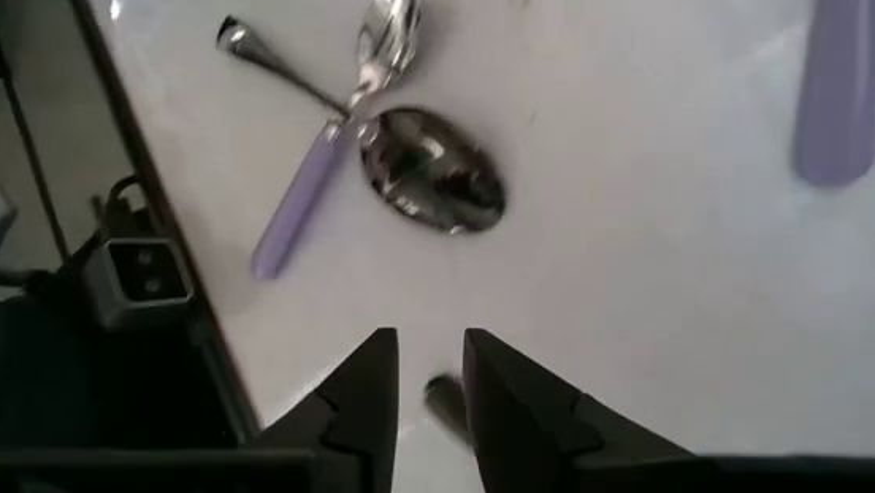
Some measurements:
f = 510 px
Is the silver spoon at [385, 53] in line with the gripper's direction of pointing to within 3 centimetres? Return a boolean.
false
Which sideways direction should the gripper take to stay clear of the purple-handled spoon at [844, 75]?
left
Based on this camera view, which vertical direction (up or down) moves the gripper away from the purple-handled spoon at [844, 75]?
down
